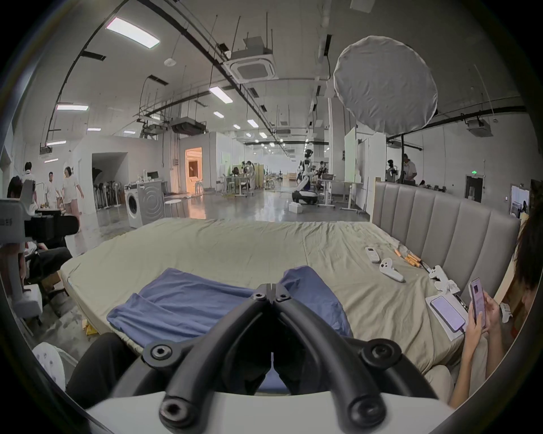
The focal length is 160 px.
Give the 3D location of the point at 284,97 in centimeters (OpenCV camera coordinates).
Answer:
(63.7, -589.9, 648.8)

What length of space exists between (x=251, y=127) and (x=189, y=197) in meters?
4.61

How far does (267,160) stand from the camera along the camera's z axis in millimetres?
7365

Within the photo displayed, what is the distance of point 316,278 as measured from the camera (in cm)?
52.0

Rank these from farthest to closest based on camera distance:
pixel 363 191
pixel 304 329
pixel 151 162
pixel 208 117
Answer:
1. pixel 208 117
2. pixel 151 162
3. pixel 363 191
4. pixel 304 329

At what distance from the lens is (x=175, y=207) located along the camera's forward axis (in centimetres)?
271.9

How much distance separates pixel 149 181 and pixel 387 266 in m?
3.25

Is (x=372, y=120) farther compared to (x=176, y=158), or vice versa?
(x=176, y=158)

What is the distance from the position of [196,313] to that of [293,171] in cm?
729.7

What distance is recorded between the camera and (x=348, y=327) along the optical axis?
1.049 ft

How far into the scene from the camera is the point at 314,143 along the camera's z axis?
22.383ft

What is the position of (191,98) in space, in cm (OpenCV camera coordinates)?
(-279.5, -415.7, 415.1)

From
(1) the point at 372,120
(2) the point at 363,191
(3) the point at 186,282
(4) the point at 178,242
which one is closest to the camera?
(3) the point at 186,282

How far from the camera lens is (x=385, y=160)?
2.16m

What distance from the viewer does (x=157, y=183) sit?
2.46 metres

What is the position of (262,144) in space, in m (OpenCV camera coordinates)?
(-0.441, -3.507, 7.241)

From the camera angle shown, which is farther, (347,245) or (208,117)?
(208,117)

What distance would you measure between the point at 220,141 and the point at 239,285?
780.7 cm

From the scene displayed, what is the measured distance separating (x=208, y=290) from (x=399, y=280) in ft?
2.33

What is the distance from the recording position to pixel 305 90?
224.70 inches

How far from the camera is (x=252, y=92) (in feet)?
20.14

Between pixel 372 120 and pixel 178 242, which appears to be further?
pixel 372 120

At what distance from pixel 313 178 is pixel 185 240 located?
14.364ft
